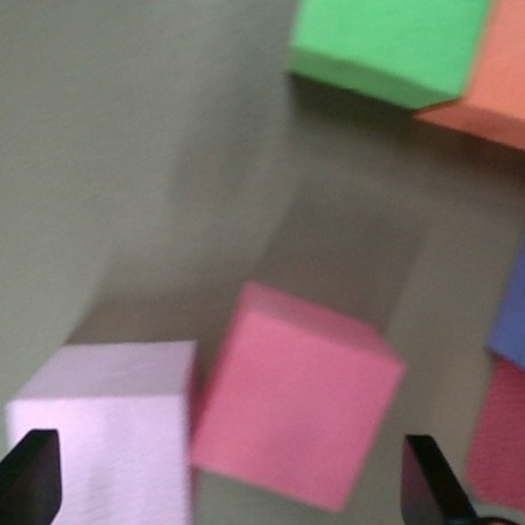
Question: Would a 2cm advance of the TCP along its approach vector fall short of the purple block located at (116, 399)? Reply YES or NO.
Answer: YES

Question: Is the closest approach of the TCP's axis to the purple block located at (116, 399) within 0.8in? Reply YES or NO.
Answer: NO

